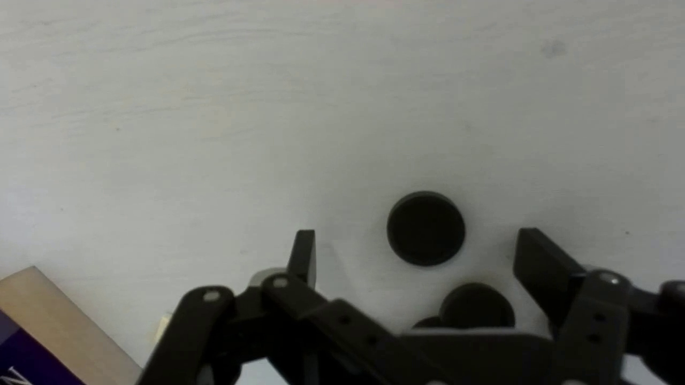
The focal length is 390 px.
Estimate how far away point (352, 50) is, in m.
0.15
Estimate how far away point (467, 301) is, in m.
0.17
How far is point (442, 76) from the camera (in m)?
0.15
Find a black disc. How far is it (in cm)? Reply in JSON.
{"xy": [426, 229], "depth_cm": 16.0}
